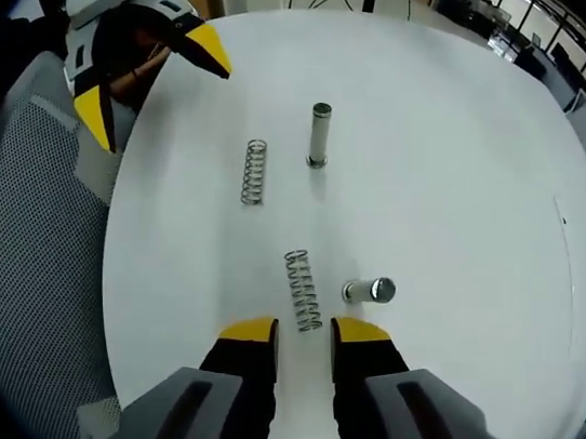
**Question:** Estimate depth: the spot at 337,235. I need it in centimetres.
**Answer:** 16.0

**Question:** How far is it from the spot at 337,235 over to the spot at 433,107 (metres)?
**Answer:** 0.202

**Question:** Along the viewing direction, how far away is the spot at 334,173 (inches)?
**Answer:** 7.0

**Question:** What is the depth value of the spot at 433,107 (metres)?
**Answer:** 0.210

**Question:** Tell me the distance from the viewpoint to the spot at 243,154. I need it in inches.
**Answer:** 7.3

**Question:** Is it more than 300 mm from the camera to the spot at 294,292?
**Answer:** no

